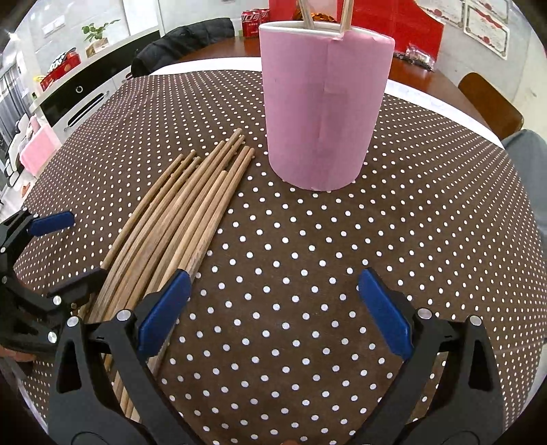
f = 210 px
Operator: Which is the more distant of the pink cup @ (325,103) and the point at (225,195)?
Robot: The point at (225,195)
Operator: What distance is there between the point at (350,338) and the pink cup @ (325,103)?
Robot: ~5.0 in
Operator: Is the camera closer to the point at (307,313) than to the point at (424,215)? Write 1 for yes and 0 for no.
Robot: 1
